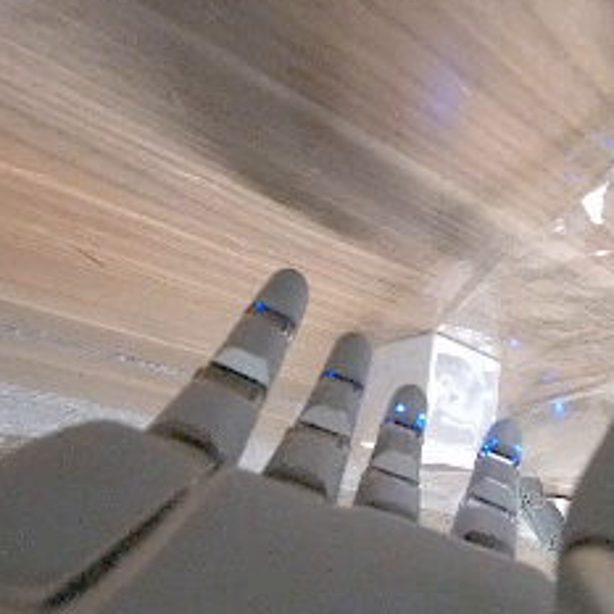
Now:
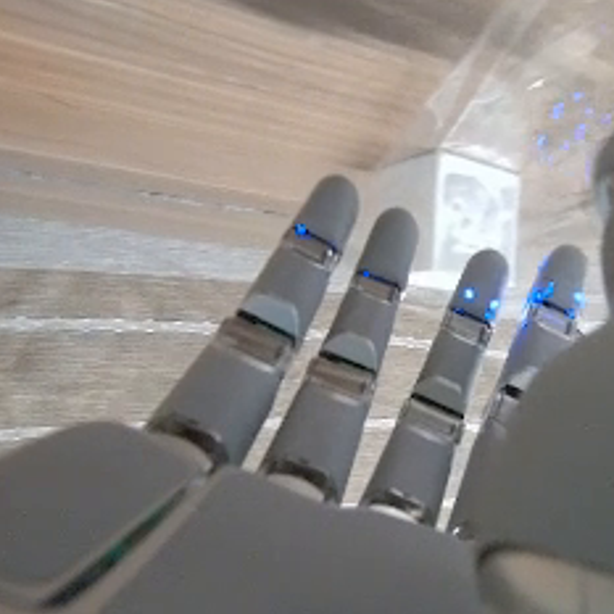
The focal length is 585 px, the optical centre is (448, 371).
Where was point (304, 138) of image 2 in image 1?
[311, 312]
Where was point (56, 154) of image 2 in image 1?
[53, 309]
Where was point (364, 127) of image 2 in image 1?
[373, 306]
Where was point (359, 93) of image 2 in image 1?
[379, 274]
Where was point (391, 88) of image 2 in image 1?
[409, 271]
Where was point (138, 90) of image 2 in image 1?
[173, 254]
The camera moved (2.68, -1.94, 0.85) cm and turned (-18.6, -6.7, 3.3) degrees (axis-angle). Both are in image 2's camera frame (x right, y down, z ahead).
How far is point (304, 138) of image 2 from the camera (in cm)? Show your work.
Same point in image 1: (311, 312)
Lens distortion: small, but non-square pixels can throw off triangulation
Depth ≈ 27.1 cm
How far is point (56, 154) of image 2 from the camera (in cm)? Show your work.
Same point in image 1: (53, 309)
Lens distortion: small, but non-square pixels can throw off triangulation
Depth ≈ 33.8 cm
